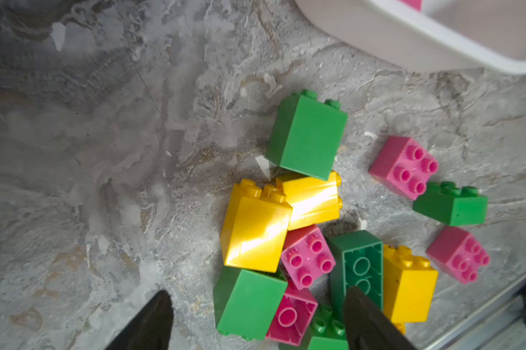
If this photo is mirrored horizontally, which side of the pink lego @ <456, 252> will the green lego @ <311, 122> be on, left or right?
right
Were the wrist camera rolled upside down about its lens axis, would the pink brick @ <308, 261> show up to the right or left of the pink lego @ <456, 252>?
right
